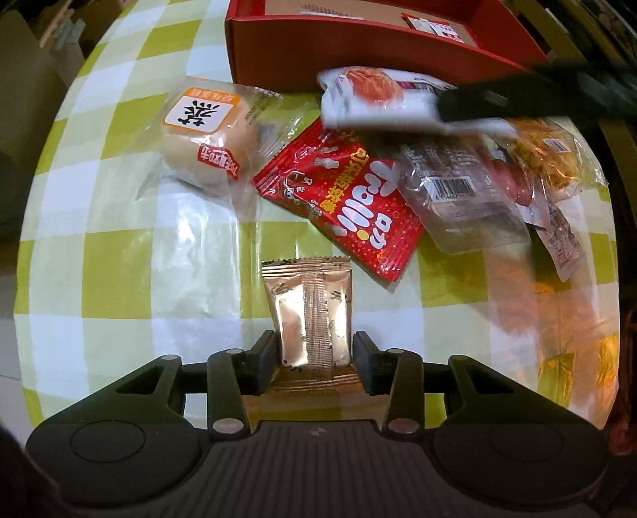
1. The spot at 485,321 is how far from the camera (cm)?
Looks like 18.3 centimetres.
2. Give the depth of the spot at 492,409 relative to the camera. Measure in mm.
The depth is 60 millimetres.
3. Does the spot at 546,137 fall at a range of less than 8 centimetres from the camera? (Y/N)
N
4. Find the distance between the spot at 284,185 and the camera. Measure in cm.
Looks like 16.4 centimetres.
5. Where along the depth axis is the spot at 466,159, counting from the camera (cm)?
It's about 16.5 centimetres away.
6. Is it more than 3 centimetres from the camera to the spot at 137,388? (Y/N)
Y
